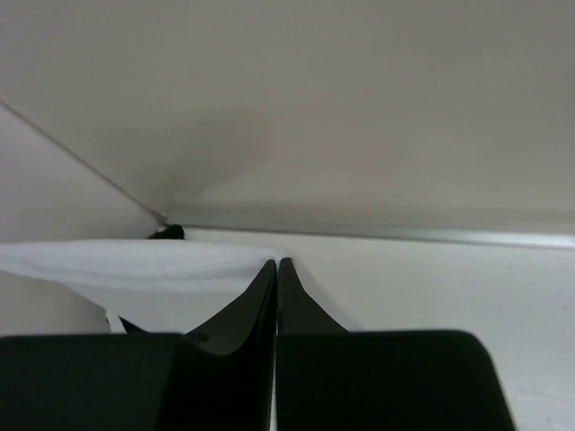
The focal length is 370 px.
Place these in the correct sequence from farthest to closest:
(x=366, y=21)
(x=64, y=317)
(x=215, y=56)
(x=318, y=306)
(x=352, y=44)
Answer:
(x=64, y=317), (x=215, y=56), (x=352, y=44), (x=366, y=21), (x=318, y=306)

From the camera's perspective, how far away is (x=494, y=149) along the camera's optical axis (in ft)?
1.339

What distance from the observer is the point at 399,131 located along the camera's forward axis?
426mm

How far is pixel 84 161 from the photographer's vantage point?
2.579ft

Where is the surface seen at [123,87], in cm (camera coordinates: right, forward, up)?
(-22.5, 50.1, 17.5)

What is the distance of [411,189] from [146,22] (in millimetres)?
395

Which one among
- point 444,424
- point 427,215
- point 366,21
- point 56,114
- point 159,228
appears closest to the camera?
point 444,424

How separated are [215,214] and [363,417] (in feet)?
2.651

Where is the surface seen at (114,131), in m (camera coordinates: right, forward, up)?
(-0.292, 0.619, 0.142)

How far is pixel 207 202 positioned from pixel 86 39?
15.43 inches

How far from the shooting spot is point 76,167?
31.58 inches

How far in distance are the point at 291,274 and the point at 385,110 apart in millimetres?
329

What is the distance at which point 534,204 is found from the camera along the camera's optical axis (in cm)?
47.7

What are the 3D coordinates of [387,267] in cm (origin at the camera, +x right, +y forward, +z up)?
(16.7, 60.7, -8.6)

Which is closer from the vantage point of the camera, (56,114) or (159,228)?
(56,114)

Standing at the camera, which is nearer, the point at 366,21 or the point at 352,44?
the point at 366,21

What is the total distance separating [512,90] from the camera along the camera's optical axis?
13.21 inches

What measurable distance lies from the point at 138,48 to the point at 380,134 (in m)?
0.301

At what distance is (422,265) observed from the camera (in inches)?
22.95

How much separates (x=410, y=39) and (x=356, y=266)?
0.396 metres

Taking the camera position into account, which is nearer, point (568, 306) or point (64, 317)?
point (568, 306)

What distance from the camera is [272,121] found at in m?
0.475

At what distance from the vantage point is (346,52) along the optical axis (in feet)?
1.154
